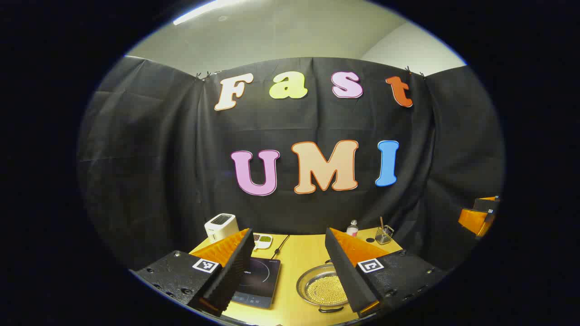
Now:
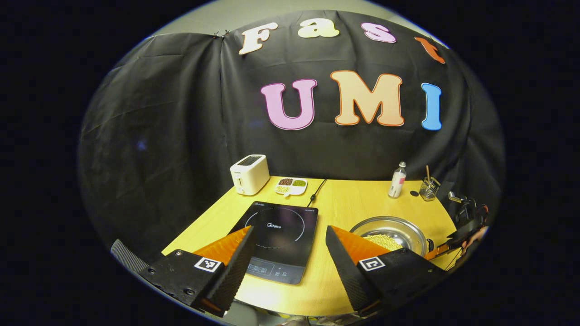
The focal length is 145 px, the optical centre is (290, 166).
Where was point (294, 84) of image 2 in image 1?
[260, 154]
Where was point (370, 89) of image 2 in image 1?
[327, 159]
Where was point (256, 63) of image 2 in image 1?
[228, 124]
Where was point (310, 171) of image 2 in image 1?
[275, 228]
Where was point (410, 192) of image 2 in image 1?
[366, 239]
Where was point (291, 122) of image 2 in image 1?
[257, 188]
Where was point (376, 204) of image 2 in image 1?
hidden
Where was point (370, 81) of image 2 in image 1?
[327, 150]
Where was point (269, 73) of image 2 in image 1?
[239, 138]
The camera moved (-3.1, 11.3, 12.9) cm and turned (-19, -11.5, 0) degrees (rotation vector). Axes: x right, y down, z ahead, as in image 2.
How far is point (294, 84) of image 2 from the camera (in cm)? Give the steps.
Match in image 1: (260, 154)
Lens distortion: too large to triangulate
Depth by eye ≈ 59.0 cm
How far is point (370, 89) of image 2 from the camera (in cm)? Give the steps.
Match in image 1: (327, 159)
Lens distortion: too large to triangulate
Depth by eye ≈ 49.1 cm
